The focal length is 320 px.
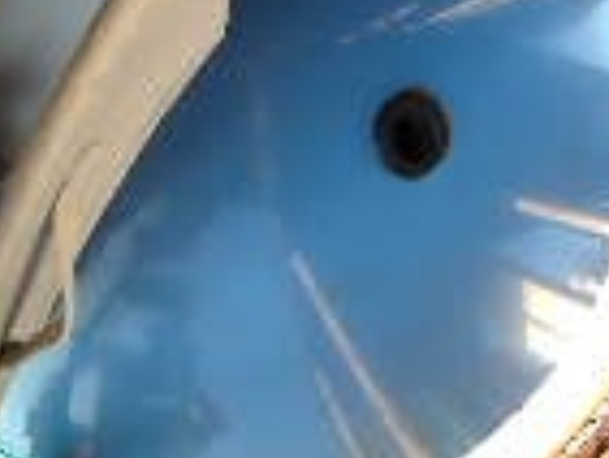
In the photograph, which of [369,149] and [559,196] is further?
[559,196]

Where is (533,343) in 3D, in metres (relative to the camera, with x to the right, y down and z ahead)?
(0.317, 0.193, 0.421)

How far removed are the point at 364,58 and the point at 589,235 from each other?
1.479 ft

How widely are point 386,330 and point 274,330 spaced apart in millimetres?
105

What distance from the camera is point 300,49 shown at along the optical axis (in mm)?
207

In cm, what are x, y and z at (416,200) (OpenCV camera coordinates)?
(9.6, -2.1, 27.5)

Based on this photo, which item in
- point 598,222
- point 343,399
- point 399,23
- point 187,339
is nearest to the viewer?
point 399,23

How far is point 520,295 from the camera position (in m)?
0.37

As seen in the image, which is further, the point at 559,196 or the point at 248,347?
the point at 559,196

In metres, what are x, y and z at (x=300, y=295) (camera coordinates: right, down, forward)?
(-0.004, 0.053, 0.269)

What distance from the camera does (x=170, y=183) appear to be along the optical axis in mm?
215

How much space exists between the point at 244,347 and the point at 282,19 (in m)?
0.25

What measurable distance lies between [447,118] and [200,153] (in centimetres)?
20.0

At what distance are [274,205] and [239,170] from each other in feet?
0.12

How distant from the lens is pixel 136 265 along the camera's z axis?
8.92 inches

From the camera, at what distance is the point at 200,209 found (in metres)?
0.23

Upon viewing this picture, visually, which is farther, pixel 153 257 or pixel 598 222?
pixel 598 222

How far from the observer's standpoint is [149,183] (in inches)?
8.30

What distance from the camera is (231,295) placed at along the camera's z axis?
25.3 centimetres

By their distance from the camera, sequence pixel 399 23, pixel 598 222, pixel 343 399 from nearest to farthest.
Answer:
pixel 399 23 < pixel 343 399 < pixel 598 222

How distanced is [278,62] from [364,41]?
0.07 meters

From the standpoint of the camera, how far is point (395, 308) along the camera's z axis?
0.30 meters

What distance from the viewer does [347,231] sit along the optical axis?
26.3 cm
